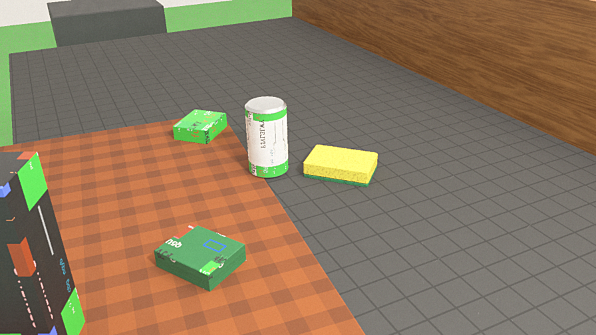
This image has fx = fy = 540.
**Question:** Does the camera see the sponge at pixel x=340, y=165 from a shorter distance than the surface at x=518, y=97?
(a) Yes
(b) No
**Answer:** a

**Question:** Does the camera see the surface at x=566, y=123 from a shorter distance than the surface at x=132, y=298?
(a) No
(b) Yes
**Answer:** a

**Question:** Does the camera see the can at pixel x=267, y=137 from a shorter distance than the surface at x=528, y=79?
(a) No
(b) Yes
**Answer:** b

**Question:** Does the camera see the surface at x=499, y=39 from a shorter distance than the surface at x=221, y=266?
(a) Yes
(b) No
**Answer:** b

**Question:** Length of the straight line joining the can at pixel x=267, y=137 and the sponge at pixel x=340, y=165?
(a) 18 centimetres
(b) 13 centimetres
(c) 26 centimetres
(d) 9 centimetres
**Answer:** b

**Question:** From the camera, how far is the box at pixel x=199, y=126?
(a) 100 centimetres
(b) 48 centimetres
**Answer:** a

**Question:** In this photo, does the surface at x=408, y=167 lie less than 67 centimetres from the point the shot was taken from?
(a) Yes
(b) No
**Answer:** b

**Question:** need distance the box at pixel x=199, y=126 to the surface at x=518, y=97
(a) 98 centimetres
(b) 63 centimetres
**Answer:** b

